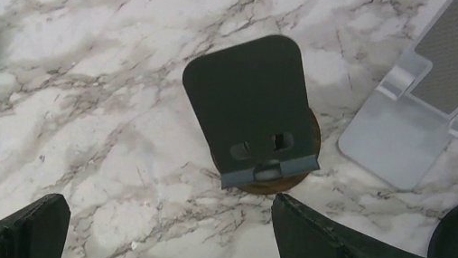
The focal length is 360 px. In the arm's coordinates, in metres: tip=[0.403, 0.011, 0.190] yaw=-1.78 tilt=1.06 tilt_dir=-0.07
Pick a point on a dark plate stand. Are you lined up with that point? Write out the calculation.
Dark plate stand: pixel (247, 105)
Going straight down, the gripper lands at: (226, 212)
Gap right in the image ≈ 0.030 m
Gap up in the image ≈ 0.061 m
Image right, in the arm's axes = (cos(yaw), sin(yaw)) = (cos(-1.78), sin(-1.78)) = (-0.208, -0.978)
Image up, in the arm's axes = (-sin(yaw), cos(yaw)) = (0.978, -0.208)
Move = gap right * image right + gap up * image up = 0.030 * (-0.208, -0.978) + 0.061 * (0.978, -0.208) = (0.053, -0.042) m
Target = tip + move = (0.403, 0.011) + (0.053, -0.042) = (0.456, -0.031) m
Distance to move = sqrt(0.053^2 + (-0.042)^2) = 0.068 m
Lined up (within 0.02 m)? 0.068 >= 0.02, so no
